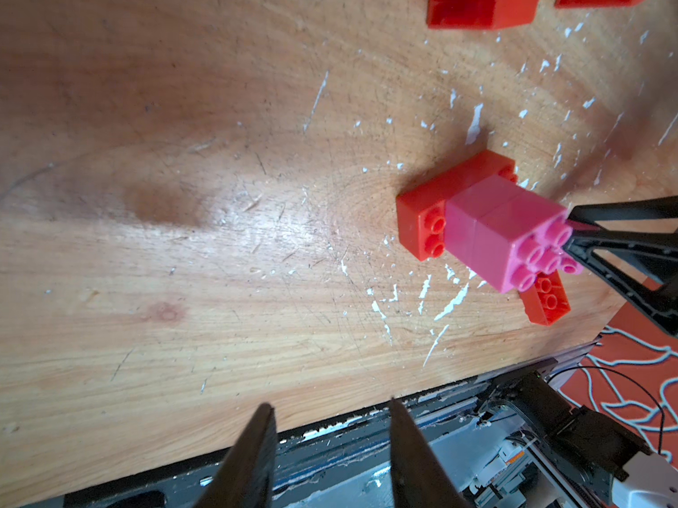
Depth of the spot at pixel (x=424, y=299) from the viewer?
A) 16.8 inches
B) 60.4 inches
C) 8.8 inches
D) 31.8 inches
C)
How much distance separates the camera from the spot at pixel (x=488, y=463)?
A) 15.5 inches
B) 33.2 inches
B)
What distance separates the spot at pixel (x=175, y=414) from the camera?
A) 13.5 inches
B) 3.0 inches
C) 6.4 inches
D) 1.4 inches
C)
